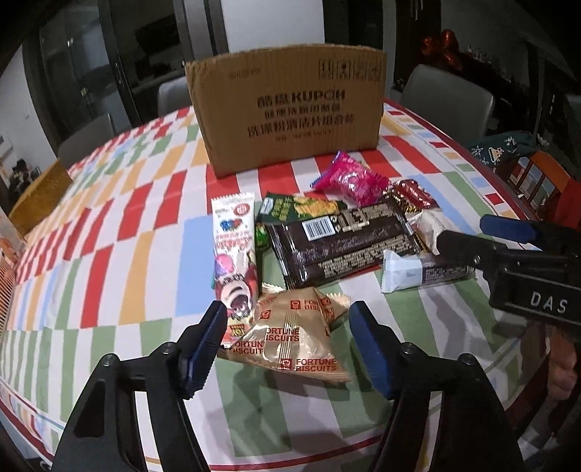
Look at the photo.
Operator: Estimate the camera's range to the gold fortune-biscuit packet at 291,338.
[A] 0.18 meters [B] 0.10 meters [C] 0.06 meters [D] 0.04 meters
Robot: [B]
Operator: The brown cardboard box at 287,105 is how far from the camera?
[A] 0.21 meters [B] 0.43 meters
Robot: [A]
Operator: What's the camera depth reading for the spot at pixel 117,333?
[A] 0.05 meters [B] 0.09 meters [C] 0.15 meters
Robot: [C]
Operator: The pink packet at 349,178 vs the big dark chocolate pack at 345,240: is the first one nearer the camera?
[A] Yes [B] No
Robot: [B]
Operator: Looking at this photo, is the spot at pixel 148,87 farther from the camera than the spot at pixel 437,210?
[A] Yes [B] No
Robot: [A]
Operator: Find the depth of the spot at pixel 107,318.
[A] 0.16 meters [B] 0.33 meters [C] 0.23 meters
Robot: [A]
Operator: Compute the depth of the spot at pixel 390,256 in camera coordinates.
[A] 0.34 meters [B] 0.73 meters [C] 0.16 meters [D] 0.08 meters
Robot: [C]
